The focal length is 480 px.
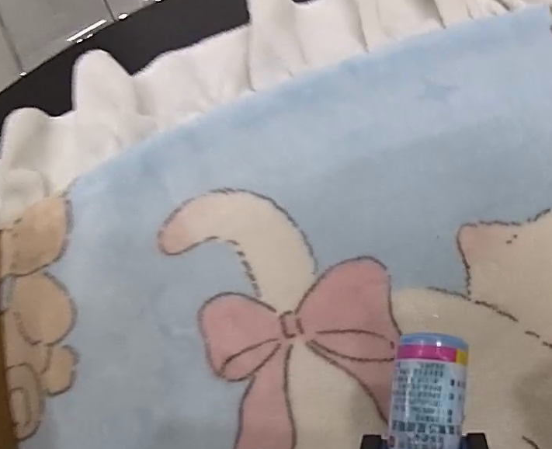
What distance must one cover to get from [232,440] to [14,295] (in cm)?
14.8

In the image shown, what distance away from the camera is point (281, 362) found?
19.1 centimetres

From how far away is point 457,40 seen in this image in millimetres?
267

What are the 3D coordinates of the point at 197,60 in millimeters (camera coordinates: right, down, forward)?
(-56, -107, 299)

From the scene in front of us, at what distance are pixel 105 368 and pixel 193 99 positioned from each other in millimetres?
155

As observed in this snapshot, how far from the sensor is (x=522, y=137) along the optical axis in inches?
8.88

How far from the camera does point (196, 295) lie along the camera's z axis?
0.213 metres

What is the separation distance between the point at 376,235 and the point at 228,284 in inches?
2.74

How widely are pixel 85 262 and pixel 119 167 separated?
0.055 m

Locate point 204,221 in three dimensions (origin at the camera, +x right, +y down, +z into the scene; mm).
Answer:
(-35, -2, 232)

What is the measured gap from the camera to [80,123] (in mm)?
280

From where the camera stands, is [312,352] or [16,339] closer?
[312,352]

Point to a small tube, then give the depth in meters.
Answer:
[428,402], 0.104 meters

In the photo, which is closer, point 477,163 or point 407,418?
point 407,418

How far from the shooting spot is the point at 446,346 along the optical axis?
0.110 meters

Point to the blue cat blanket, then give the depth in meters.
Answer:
(489, 161), 0.221 meters

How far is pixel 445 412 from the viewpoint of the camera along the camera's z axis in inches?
4.03

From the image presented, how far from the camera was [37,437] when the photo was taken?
19.3cm

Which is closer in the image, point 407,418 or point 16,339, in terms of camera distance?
point 407,418
